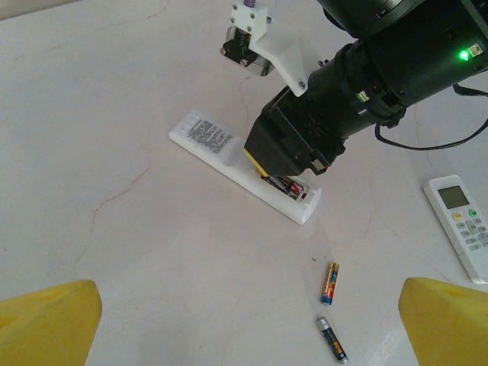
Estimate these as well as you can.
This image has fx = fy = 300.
1. Scanning the photo bottom row first and moving up, which gets encountered later, the white remote seen at (463, 221) or the dark battery seen at (324, 327)?
a. the white remote
b. the dark battery
a.
2. Want the dark battery seen at (324, 327) farther from the image centre? Push it from which side, left or right?
a. left
b. right
a.
3. With x increasing toward the image's left edge, which of the dark battery seen at (324, 327) or the white remote seen at (463, 221) has the larger x?
a. the dark battery
b. the white remote
a.
4. To group a napkin with the white remote seen at (463, 221), which side of the photo, left or right, should it be placed on?
a. right
b. left
a.
